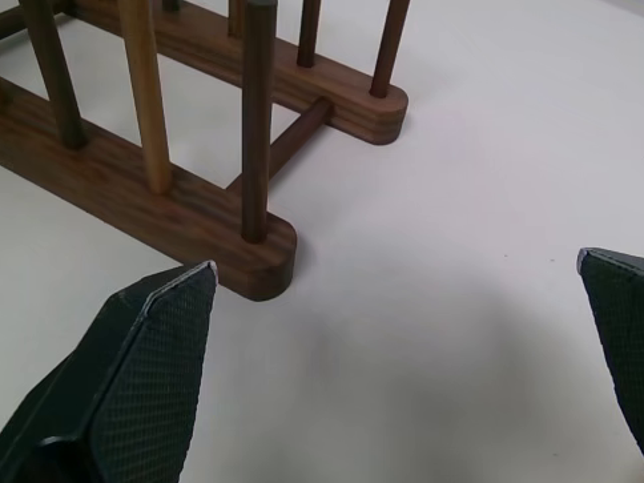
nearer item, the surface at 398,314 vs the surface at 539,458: the surface at 539,458
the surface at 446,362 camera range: 16.2 centimeters
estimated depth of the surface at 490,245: 19.6 centimeters
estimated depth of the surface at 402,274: 18.4 centimeters
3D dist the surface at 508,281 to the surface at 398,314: 4.4 centimeters
